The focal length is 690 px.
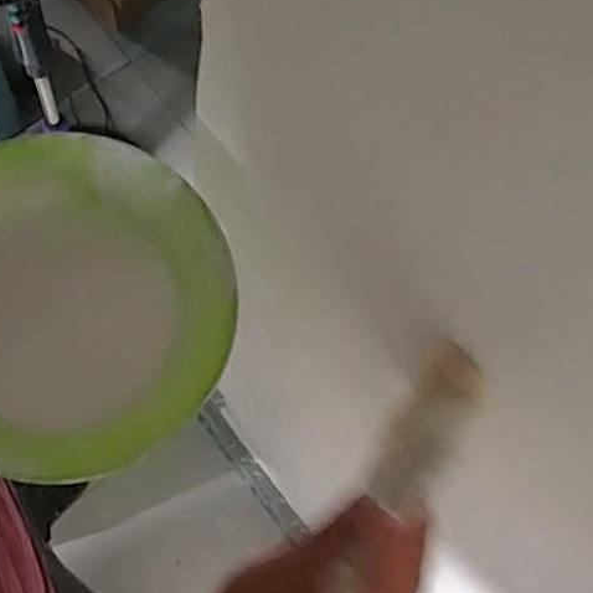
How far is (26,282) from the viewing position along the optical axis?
42.8cm

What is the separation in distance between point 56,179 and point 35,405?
14.5 centimetres

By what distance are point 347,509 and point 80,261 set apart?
223 millimetres

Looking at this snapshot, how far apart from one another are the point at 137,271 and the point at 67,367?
7.6 cm

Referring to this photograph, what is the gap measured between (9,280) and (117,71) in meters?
1.352

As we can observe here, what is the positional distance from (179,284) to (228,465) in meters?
1.025

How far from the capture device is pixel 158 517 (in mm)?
1382

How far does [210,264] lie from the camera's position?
17.27 inches

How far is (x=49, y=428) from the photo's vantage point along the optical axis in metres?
0.404

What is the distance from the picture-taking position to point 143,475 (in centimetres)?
140.0

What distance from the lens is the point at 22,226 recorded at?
0.428 m

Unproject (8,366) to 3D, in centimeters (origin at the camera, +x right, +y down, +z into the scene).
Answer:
(-18.5, 4.5, 41.5)

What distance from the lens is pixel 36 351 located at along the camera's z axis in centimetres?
42.1

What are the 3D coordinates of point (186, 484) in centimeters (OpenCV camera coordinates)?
(-23.3, 38.5, 139.3)

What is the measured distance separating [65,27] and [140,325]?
1484 millimetres

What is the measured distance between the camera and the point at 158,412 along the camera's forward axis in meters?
0.410

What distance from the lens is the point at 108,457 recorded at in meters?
0.396

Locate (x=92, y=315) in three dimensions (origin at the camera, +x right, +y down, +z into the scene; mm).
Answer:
(-134, 13, 432)
